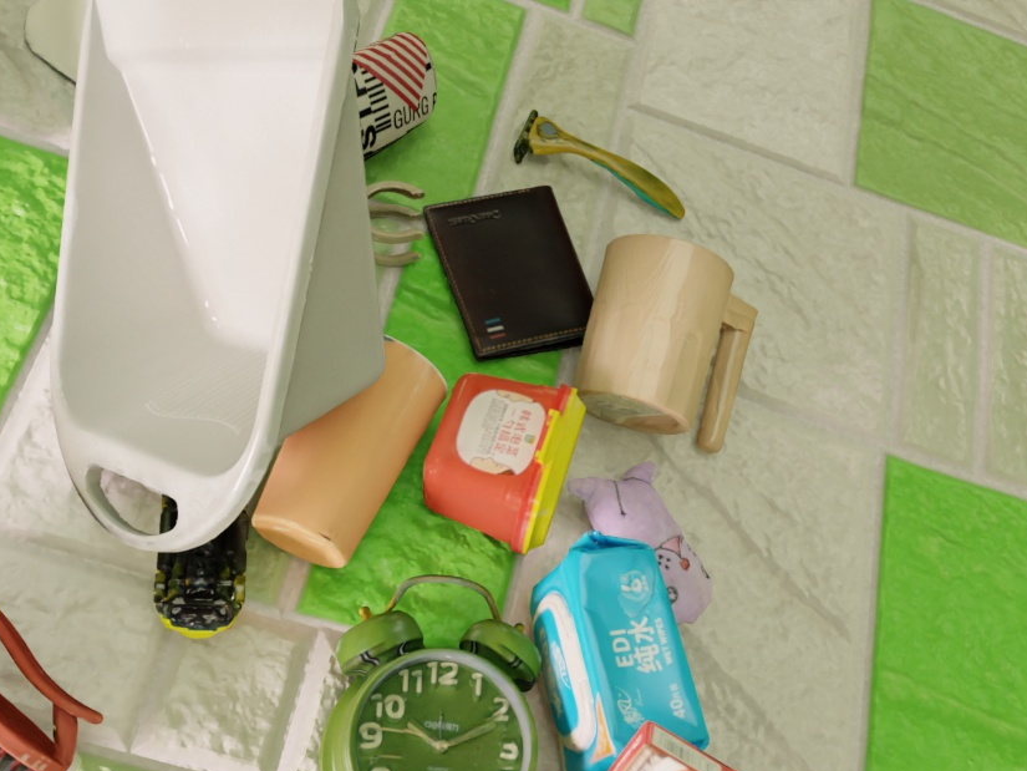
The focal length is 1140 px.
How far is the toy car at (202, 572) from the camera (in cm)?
63.2
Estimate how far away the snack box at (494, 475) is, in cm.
67.6
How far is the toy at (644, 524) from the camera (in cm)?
69.9
